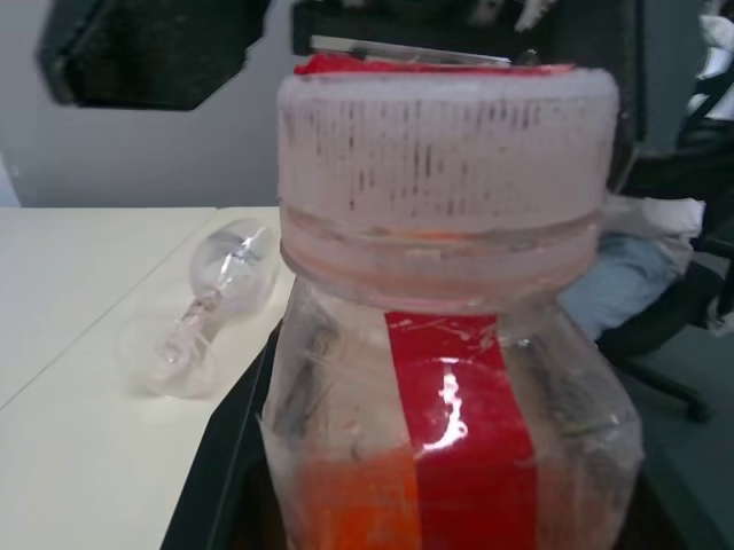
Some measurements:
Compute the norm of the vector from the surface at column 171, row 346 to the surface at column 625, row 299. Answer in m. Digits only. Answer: 0.813
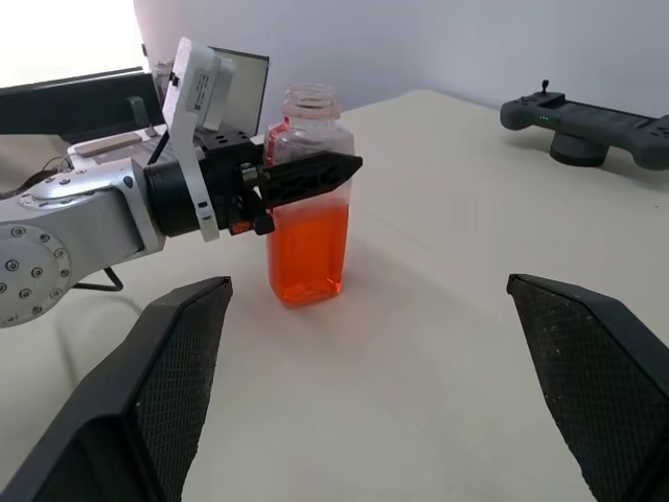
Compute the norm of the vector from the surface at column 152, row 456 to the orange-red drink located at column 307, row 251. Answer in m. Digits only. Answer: 0.250
